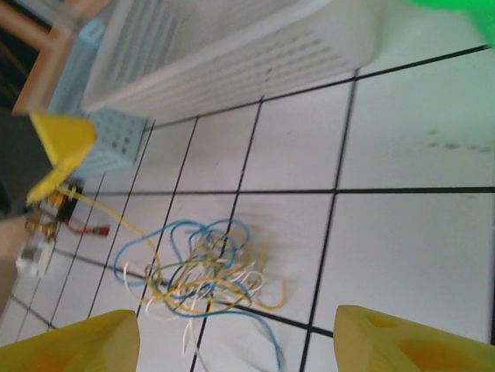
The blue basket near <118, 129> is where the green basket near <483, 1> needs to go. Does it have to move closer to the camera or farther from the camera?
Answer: farther
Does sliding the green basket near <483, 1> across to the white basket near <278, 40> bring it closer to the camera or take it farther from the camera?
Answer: farther
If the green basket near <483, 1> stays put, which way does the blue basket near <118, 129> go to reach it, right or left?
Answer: right
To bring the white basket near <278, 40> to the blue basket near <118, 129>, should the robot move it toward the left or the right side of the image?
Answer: left
